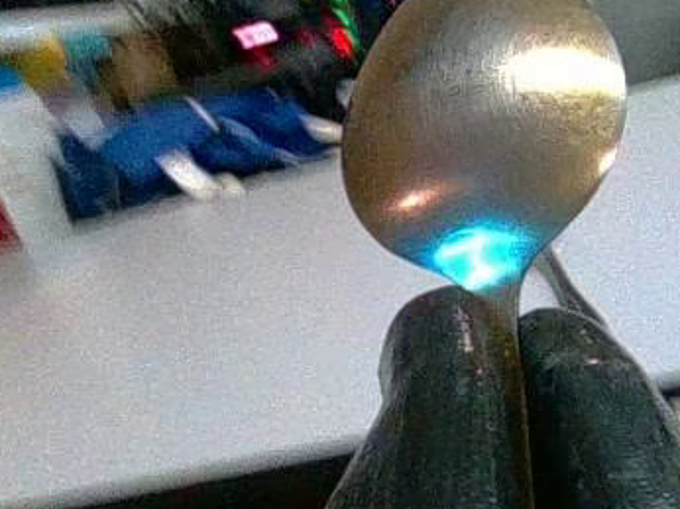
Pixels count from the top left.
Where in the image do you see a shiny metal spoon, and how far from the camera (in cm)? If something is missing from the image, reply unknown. (x=486, y=120), 11.2 cm
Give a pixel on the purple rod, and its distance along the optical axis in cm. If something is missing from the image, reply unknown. unknown
